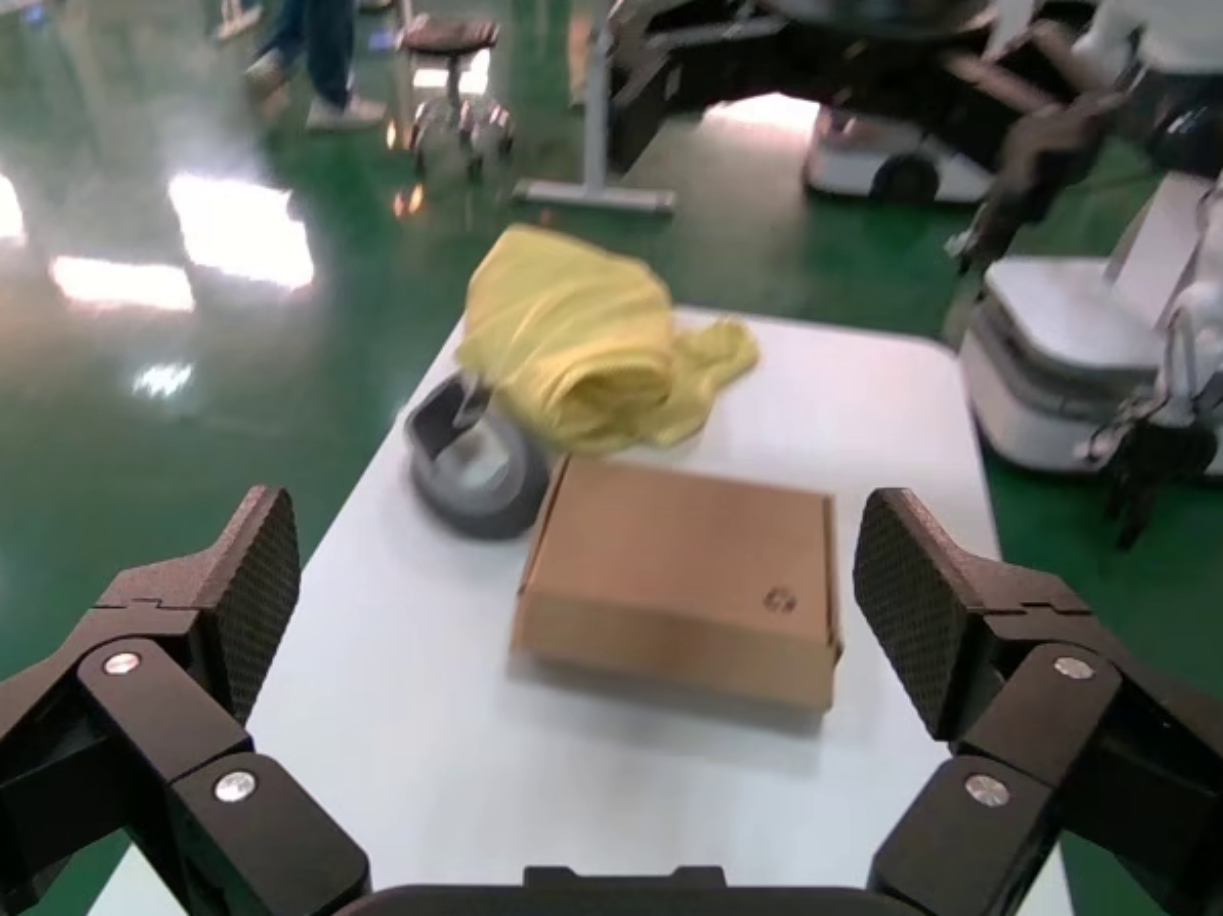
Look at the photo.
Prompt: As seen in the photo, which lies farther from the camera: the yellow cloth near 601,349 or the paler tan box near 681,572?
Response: yellow cloth

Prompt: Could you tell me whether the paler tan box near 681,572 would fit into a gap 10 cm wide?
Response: no

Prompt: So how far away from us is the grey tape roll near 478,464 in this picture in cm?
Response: 80.9

